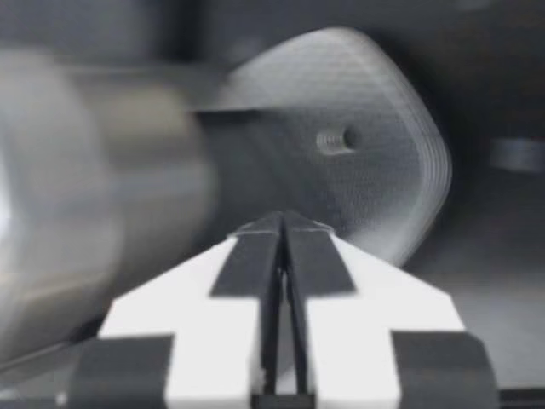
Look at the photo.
[INFO] depth to the spot at [457, 29] (millimetres): 291
[INFO] true distance the spot at [457, 29] to the spot at [379, 99] (millimetres): 55
[INFO] true distance the spot at [521, 118] to the spot at [461, 236] (millimetres): 74
[INFO] sensor-to-spot at [521, 118] distance (millimetres): 279
[INFO] depth of the spot at [423, 208] (millimetres): 310
[INFO] 3D dist the spot at [474, 291] to the spot at [519, 229] (millimetres): 47
[INFO] distance camera to the spot at [379, 99] (millimetres): 308
